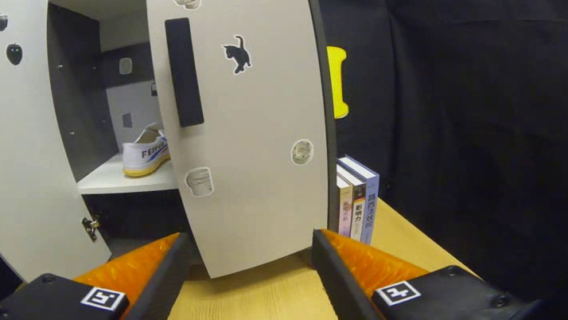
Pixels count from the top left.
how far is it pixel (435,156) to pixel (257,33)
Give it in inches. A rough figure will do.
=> 35 in
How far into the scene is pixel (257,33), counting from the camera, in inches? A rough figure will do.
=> 12 in
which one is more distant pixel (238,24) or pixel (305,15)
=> Pixel (305,15)
